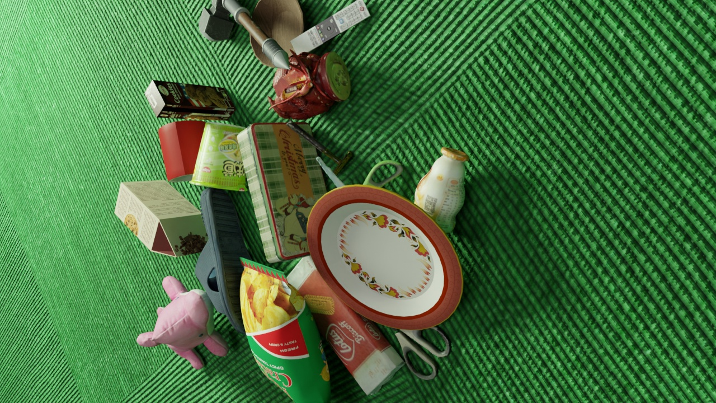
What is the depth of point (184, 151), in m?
0.910
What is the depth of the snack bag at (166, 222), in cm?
98.4
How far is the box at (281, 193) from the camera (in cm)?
76.9
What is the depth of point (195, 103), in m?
0.852
